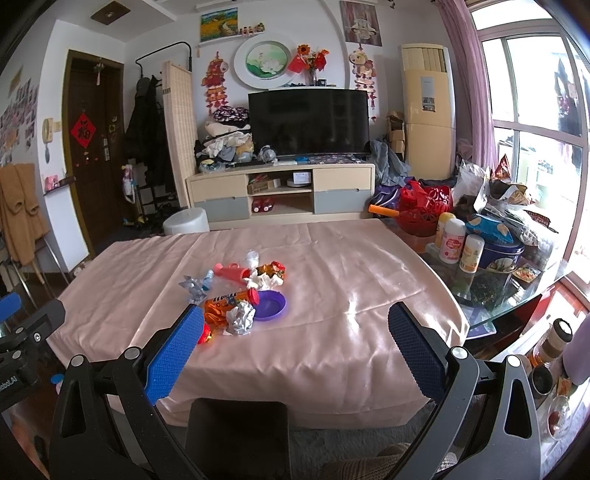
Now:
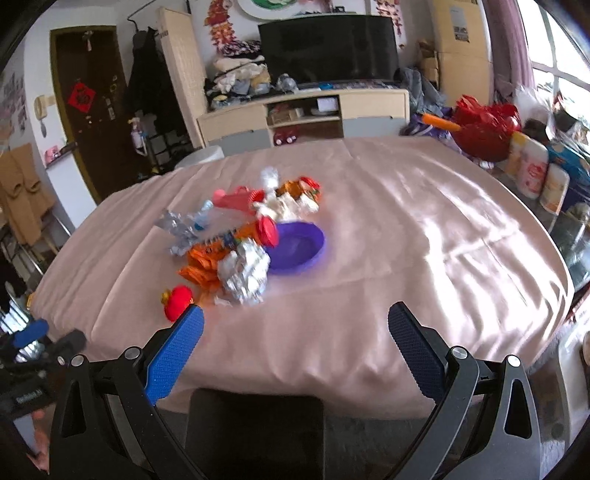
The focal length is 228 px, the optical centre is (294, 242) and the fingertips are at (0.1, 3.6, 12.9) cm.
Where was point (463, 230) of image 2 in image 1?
[376, 295]
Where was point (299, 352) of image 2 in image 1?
[270, 357]
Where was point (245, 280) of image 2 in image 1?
[243, 321]
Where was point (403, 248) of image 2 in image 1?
[332, 307]
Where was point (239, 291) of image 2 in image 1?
[240, 326]
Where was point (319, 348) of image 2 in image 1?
[280, 355]
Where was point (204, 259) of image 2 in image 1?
[216, 308]
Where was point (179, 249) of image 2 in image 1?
[194, 301]
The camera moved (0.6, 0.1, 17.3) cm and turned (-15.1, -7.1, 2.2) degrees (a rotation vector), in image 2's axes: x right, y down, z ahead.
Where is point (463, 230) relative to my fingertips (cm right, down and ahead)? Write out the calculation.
Match in image 1: (376, 295)
Lens distortion: too large to triangulate
Depth ≈ 21.1 cm
Right of the camera ≈ 19.7 cm
Down from the camera ≈ -1.4 cm
Offset = (right, down, depth) − fingertips = (19.7, -1.4, 21.1) − (0.1, 3.6, 12.9) = (19.6, -5.0, 8.2) cm
Between the fingers? no
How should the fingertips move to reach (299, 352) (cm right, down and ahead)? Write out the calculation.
Match in image 1: (270, 357)
Lens distortion: too large to triangulate
Depth ≈ 15.2 cm
Right of the camera ≈ 0.4 cm
Down from the camera ≈ 8.0 cm
Offset = (right, down, depth) − fingertips = (0.4, 8.0, 15.2) − (0.1, 3.6, 12.9) = (0.3, 4.4, 2.3) cm
Between the fingers? no
